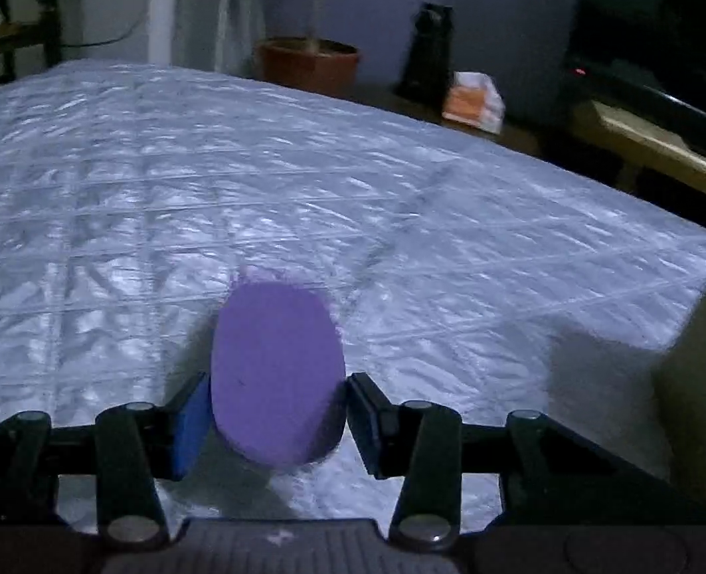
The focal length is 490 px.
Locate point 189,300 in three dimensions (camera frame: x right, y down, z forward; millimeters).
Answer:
(-85, 7, 249)

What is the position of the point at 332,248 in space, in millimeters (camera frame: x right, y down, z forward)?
(-13, -24, 312)

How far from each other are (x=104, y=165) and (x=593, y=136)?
0.859 meters

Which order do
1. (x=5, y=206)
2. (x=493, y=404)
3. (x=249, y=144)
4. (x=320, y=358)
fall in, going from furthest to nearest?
1. (x=249, y=144)
2. (x=5, y=206)
3. (x=493, y=404)
4. (x=320, y=358)

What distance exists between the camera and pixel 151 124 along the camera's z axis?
449 millimetres

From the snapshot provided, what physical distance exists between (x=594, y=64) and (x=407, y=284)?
0.931 m

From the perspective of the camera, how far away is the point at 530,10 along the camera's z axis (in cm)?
112.5

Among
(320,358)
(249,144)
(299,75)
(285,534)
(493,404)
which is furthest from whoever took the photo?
(299,75)

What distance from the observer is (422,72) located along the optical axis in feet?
3.677

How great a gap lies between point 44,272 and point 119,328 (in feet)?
0.232

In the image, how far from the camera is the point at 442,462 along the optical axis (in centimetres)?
7.9

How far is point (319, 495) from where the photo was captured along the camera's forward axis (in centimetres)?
17.4

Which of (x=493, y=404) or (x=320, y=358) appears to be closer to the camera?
(x=320, y=358)

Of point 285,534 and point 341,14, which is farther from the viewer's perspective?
point 341,14

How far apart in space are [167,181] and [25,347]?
191 millimetres

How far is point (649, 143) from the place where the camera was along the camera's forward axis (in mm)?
811

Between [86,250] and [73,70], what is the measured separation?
1.756 ft

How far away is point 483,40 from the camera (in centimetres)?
120.8

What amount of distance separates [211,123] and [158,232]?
0.727ft

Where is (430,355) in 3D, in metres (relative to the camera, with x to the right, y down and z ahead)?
(0.040, 0.034, 0.247)

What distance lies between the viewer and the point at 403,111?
42.75 inches

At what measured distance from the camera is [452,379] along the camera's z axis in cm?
23.6

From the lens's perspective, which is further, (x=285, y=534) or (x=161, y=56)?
(x=161, y=56)
